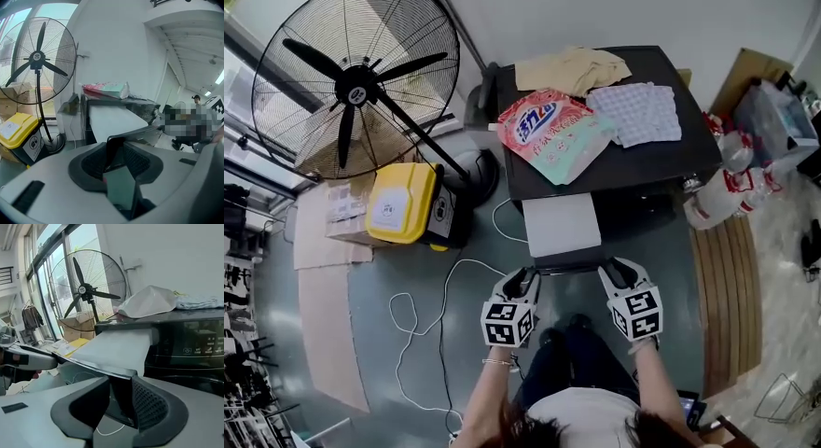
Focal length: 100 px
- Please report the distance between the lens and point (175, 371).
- Around 0.22 meters
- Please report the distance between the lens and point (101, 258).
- Around 0.74 meters
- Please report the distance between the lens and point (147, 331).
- Around 0.23 meters
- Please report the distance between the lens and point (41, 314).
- Around 2.73 meters
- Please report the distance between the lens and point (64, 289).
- Around 1.78 meters
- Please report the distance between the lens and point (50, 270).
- Around 1.79 meters
